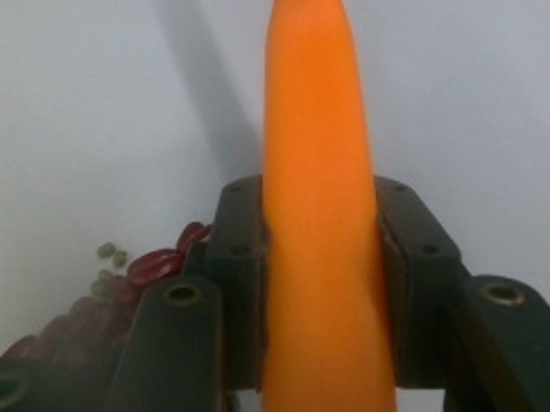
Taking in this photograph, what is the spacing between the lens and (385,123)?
0.626ft

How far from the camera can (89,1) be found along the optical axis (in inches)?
8.04

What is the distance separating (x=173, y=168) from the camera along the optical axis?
17.0cm

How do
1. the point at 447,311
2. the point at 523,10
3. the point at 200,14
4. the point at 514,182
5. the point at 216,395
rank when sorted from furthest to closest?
the point at 523,10 > the point at 200,14 > the point at 514,182 > the point at 447,311 > the point at 216,395

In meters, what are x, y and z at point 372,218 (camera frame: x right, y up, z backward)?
(0.017, -0.002, -0.089)

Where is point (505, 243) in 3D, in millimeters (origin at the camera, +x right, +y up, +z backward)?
(80, -13, -172)

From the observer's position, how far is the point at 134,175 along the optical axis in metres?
0.167

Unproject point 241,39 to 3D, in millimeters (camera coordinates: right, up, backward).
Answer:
(-14, 70, -203)

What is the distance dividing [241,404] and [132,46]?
14.1cm

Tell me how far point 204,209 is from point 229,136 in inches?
1.22

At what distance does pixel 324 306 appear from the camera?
0.080 meters

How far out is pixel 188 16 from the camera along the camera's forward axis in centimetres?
20.6

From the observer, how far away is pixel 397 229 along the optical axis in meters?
0.083

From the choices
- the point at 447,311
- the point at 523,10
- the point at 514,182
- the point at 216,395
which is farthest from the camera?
the point at 523,10

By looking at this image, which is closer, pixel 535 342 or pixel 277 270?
pixel 535 342

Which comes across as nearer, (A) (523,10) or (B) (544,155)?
(B) (544,155)

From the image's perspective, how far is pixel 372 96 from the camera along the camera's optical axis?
19.6 cm

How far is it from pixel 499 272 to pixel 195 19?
15.4cm

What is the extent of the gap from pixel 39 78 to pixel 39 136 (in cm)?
2.7

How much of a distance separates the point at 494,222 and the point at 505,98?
0.203 feet

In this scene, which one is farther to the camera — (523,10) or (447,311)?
(523,10)

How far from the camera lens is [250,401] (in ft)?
0.445

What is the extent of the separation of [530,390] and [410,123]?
0.152 m
